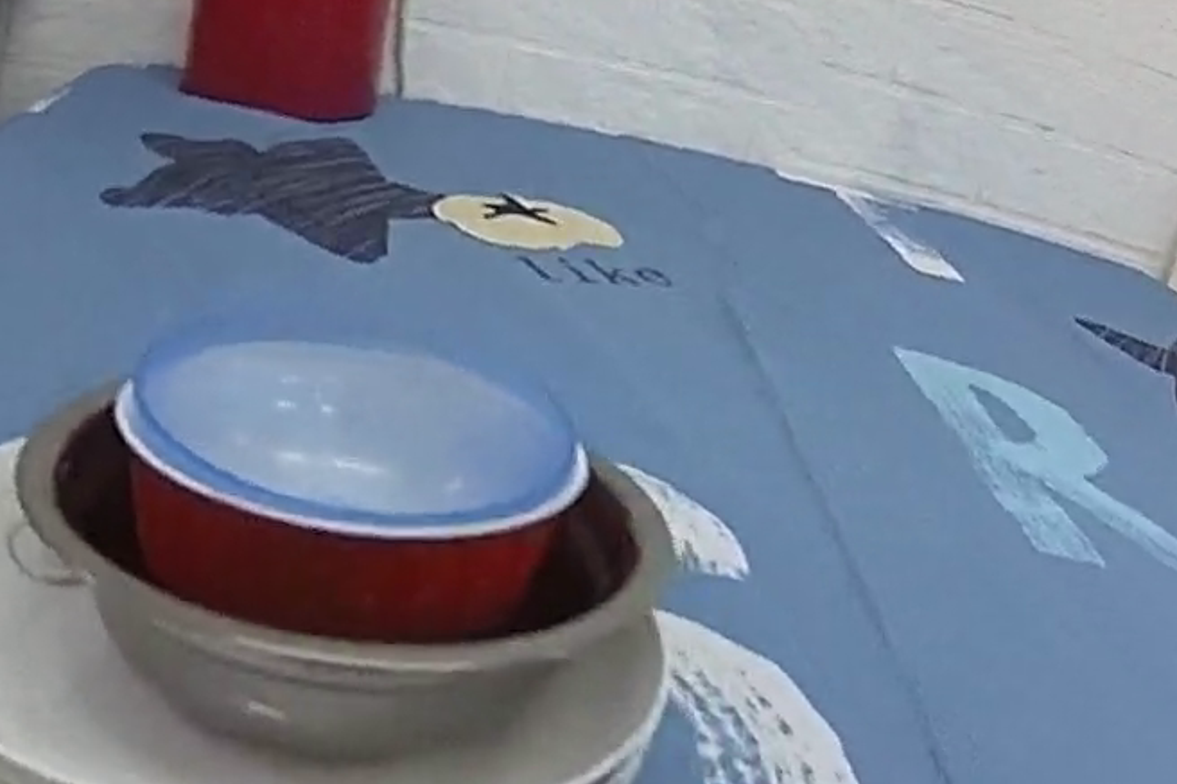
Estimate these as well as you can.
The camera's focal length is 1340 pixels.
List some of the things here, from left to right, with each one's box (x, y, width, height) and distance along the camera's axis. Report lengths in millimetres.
metal bowl: [16, 389, 659, 372], 299 mm
blue bowl: [117, 330, 471, 210], 297 mm
red bowl: [129, 454, 433, 188], 271 mm

